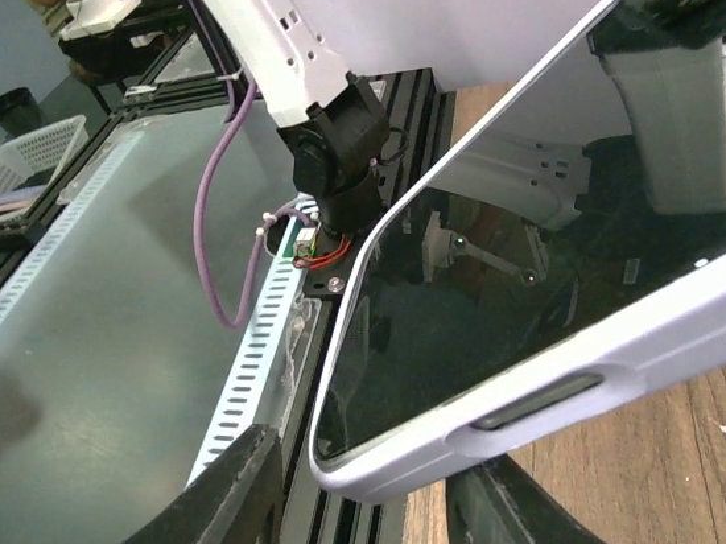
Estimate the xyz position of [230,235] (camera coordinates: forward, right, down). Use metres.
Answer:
(0.586, -0.152, -0.041)

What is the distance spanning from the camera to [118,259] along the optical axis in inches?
24.17

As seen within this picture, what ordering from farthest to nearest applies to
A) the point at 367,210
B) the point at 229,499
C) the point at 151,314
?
the point at 151,314
the point at 367,210
the point at 229,499

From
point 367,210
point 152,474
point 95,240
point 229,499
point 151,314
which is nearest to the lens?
point 229,499

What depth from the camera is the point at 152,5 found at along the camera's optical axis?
1.239m

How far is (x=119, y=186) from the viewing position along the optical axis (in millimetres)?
727

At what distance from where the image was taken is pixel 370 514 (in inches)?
13.63

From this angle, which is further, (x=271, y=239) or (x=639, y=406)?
(x=271, y=239)

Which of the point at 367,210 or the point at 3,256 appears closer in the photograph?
the point at 367,210

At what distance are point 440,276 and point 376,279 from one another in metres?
0.028

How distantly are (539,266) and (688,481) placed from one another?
0.323 metres

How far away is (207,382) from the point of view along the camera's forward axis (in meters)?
0.457

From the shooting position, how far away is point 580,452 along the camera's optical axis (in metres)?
0.337

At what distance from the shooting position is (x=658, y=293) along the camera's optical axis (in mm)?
48

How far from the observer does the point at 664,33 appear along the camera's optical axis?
7.5 cm

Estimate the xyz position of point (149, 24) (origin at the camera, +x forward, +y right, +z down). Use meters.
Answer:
(1.188, -0.500, -0.580)

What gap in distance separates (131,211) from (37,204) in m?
0.204

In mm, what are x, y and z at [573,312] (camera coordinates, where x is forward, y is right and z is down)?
(58, 23, 4)

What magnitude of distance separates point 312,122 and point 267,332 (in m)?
0.193

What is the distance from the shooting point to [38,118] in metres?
2.917

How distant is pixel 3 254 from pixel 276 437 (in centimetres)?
77.3

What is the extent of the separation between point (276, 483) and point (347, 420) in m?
0.016
